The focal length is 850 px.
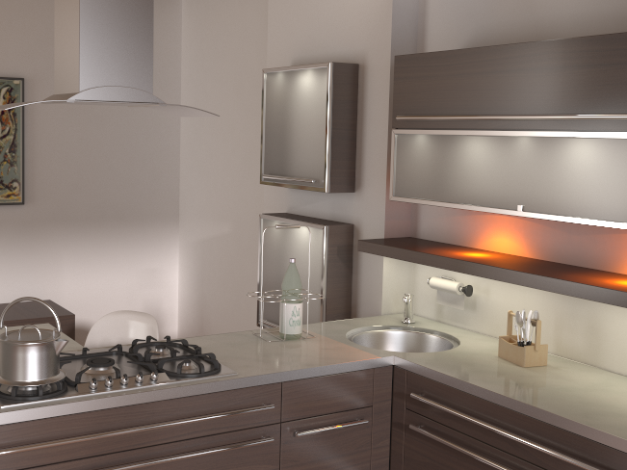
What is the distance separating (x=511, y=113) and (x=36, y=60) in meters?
3.40

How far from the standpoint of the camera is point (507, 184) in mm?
3064

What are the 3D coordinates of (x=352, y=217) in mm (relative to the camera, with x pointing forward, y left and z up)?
(4065, -185, 85)

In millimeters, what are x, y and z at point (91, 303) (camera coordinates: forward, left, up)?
(5674, 1497, -465)

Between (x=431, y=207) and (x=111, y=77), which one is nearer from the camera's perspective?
(x=111, y=77)

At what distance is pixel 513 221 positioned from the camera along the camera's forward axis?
3.45 meters

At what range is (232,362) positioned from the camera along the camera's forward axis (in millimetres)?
3037

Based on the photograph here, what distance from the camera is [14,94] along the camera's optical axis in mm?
5210

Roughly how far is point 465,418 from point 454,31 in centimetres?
167

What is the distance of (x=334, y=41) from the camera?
4.12 m

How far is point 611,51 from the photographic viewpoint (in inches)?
106

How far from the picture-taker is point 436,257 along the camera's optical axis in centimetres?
339

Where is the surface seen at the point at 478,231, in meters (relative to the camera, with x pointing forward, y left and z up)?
(3.62, -0.68, 0.02)

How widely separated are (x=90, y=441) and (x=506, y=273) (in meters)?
1.54

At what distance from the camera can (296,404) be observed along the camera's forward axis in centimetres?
299

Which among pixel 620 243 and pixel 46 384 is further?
pixel 620 243

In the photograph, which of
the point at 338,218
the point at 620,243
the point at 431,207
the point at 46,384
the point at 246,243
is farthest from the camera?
the point at 246,243

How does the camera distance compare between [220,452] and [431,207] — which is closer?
[220,452]

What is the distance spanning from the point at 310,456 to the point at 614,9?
1891 mm

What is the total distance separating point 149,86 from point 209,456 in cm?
123

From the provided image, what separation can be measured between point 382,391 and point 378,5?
5.67 ft

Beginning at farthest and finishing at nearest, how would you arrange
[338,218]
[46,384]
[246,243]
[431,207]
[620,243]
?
[246,243], [338,218], [431,207], [620,243], [46,384]

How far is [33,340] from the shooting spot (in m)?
2.54
